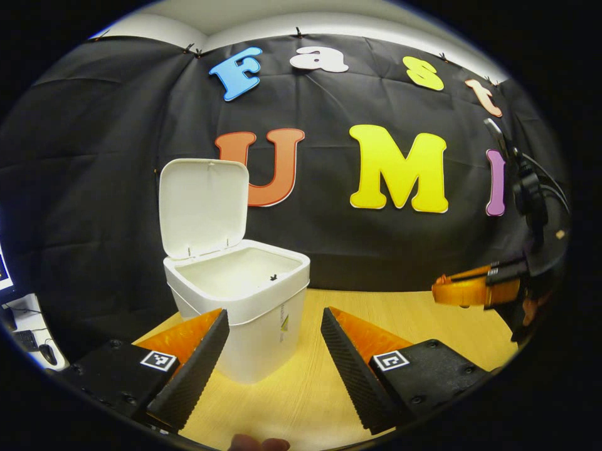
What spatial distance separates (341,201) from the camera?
600mm

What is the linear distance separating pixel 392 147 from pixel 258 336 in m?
0.644

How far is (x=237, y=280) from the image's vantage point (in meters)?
0.417

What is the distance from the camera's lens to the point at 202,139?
616 millimetres

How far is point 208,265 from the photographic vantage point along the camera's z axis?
0.343 m

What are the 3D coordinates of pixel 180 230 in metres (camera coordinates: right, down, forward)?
(-0.202, 0.009, 0.293)

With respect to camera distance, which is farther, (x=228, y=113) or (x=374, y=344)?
(x=228, y=113)

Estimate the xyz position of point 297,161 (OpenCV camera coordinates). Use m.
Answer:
(-0.008, -0.230, 0.608)

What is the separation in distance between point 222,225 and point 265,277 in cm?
15.9

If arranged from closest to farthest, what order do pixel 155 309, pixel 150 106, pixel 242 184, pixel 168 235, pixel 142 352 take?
pixel 142 352
pixel 168 235
pixel 242 184
pixel 150 106
pixel 155 309

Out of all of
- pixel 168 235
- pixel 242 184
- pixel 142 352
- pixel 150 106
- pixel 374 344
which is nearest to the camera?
pixel 142 352

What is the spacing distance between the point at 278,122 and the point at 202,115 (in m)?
0.315

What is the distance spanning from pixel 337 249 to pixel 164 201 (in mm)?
516

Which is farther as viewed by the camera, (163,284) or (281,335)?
(163,284)

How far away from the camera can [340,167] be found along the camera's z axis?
58.5 centimetres

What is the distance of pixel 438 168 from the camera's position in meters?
0.521

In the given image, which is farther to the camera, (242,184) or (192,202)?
(242,184)

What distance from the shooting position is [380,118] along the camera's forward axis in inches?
21.09

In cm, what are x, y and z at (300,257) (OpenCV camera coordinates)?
(0.0, 6.5, 34.9)

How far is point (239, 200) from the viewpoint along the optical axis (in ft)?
1.296

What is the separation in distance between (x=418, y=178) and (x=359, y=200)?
21.6 centimetres

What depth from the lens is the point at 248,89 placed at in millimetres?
580

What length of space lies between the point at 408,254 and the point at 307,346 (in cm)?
45.6
